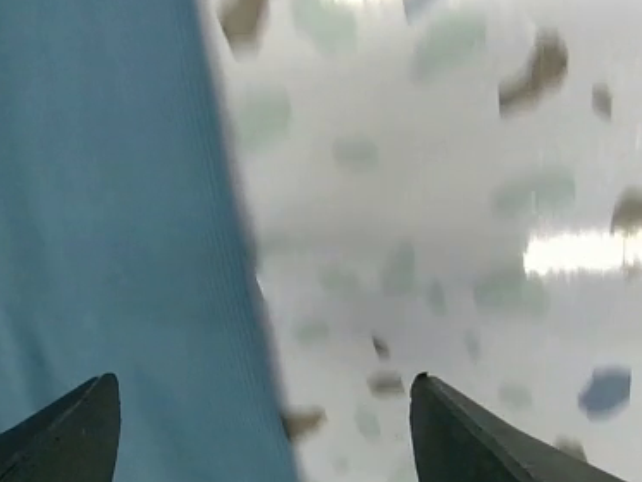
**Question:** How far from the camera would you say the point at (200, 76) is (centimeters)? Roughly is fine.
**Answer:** 18 cm

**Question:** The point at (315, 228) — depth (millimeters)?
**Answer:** 191 mm

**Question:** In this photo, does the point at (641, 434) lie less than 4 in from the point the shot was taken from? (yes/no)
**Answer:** No

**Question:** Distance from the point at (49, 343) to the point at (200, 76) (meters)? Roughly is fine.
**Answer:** 0.10 m

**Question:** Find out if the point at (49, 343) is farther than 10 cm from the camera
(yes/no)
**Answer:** Yes

